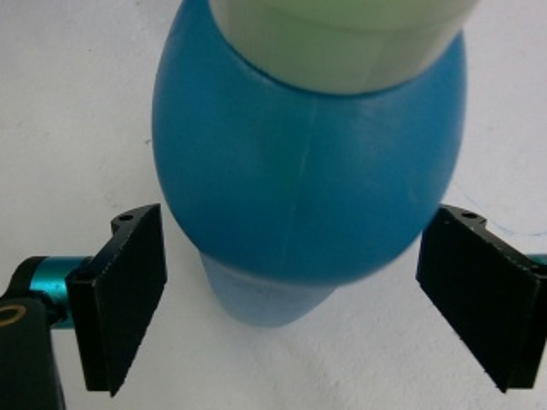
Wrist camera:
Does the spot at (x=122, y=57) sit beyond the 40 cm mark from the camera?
no
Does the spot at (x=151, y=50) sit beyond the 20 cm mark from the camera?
yes
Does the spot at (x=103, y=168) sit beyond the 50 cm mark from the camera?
no
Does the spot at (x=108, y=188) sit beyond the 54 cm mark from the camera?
no
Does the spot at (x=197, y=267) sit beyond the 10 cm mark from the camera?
yes
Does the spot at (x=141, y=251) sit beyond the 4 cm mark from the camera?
yes
